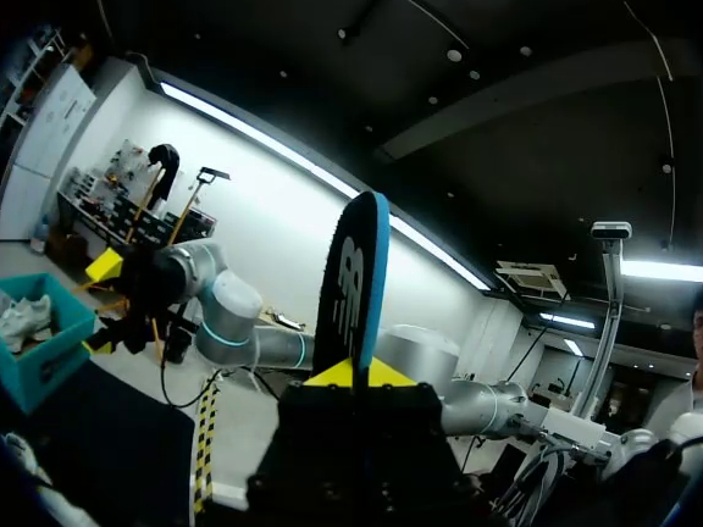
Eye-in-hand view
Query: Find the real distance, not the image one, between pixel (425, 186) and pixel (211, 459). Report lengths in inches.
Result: Close to 151.2 in.
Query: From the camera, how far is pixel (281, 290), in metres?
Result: About 3.110 m.
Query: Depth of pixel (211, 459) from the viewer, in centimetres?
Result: Close to 108.6 cm.
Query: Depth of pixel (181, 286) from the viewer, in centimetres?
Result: About 32.0 cm.
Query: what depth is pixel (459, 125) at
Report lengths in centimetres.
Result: Approximately 187.8 cm.
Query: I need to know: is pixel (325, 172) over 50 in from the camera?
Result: Yes
